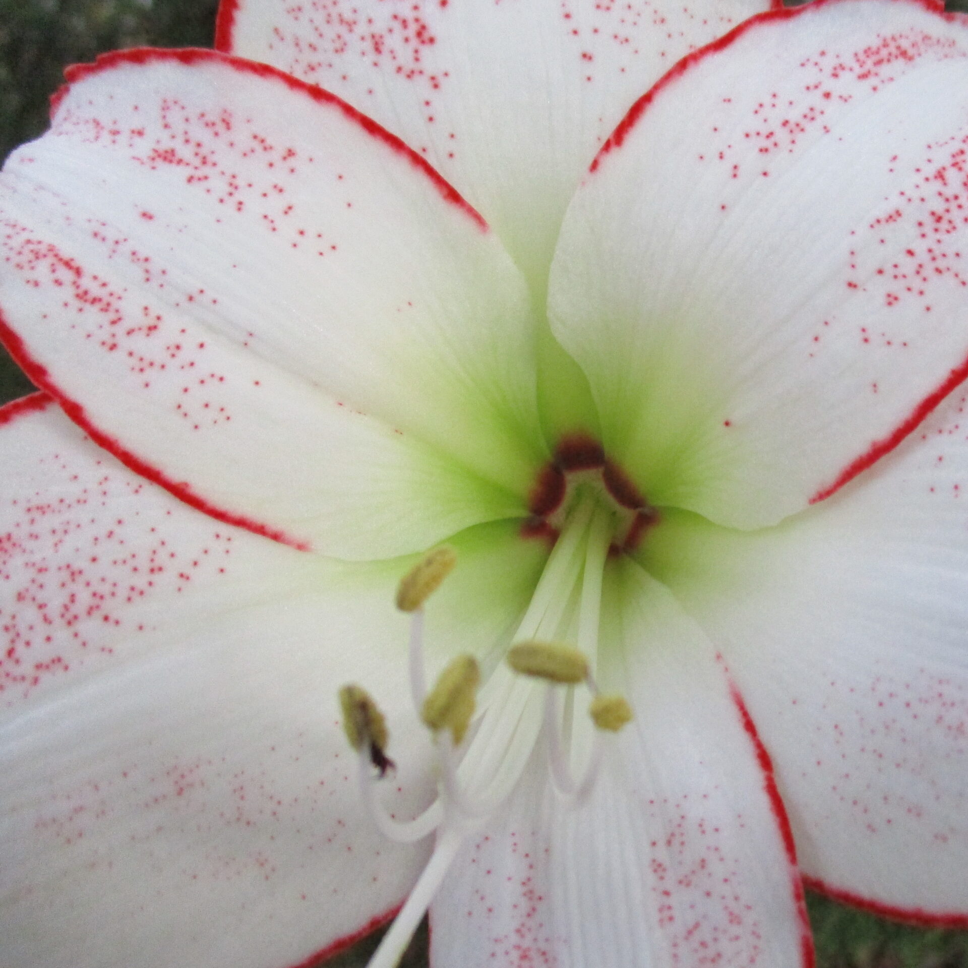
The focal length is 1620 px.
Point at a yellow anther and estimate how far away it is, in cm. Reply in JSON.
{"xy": [364, 724], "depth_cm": 17.4}
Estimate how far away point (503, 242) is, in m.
0.194
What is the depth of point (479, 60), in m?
0.189
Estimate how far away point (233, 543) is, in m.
0.188
